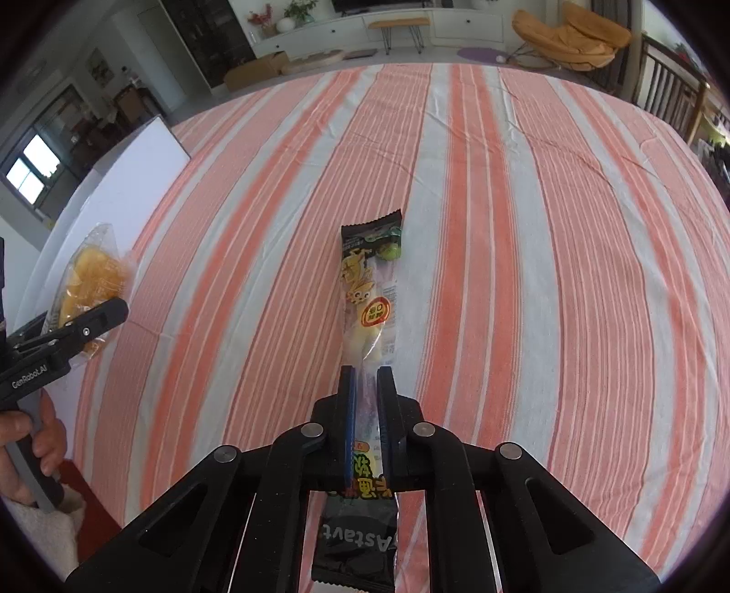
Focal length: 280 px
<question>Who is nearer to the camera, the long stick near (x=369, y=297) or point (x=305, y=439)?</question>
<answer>Point (x=305, y=439).</answer>
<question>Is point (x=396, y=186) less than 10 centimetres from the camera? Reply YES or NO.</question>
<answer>NO.</answer>
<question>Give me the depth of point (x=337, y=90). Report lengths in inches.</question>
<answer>12.6 inches.</answer>
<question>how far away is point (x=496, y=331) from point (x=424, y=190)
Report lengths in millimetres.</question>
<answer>117 millimetres.</answer>
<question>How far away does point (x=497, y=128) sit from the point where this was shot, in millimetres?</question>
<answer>215 millimetres.</answer>
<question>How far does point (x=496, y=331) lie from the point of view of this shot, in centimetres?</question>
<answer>14.2 centimetres.</answer>
